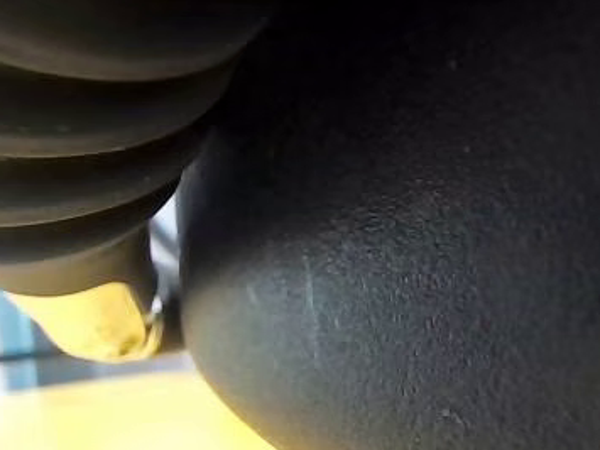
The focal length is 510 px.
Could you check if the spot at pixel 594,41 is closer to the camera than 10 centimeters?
Yes.
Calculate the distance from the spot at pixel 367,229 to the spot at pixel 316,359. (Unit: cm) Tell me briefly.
approx 1.9 centimeters
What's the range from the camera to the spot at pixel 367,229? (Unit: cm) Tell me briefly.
Looks like 6.2 centimeters.
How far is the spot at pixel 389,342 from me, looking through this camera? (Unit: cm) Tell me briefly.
Roughly 6.1 centimeters from the viewpoint.
